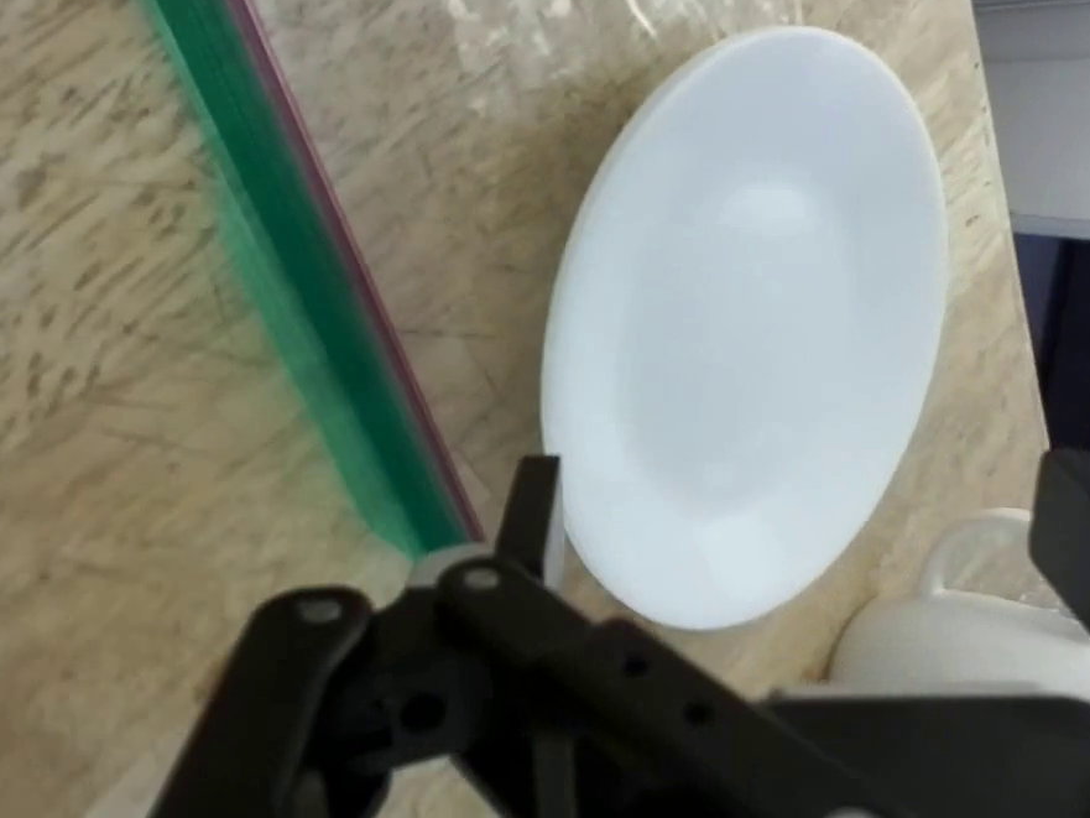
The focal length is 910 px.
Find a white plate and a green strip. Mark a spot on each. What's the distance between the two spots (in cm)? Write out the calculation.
White plate: at (747, 318), depth ≈ 27.6 cm
Green strip: at (274, 234), depth ≈ 18.2 cm
Offset across the image ≈ 10.8 cm
Depth offset = 27.6 − 18.2 = 9.4 cm
Straight-line distance = √(offset across the image² + depth offset²) = √(10.8² + 9.4²) = 14.3 cm
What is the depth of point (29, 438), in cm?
16.2
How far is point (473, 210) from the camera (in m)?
0.212
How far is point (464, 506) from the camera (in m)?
0.224
